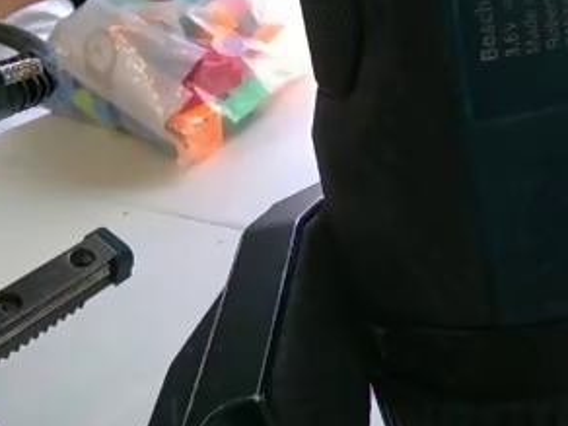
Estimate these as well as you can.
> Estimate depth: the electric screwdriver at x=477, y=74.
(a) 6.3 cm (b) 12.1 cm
(a)
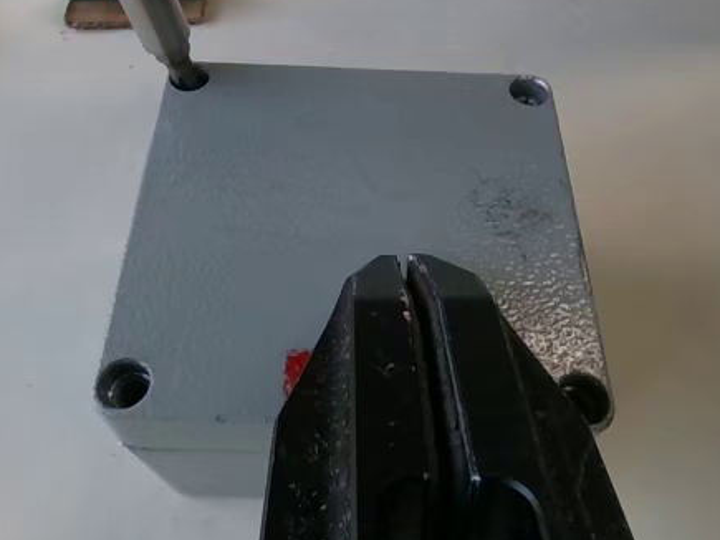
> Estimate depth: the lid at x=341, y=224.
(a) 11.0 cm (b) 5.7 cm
(a)
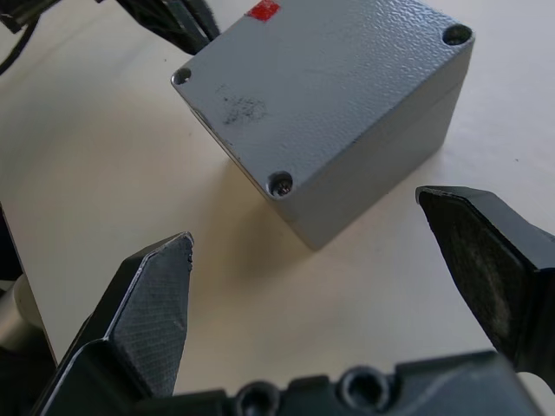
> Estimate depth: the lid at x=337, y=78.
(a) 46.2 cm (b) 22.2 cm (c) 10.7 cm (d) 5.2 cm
(c)
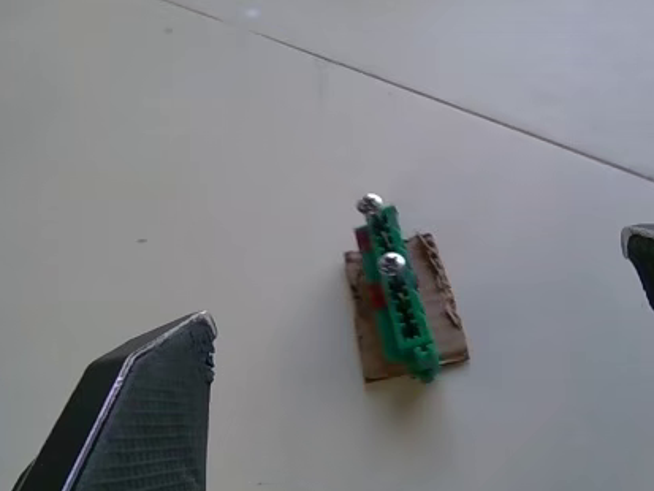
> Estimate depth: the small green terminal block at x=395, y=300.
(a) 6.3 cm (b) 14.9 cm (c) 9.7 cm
(b)
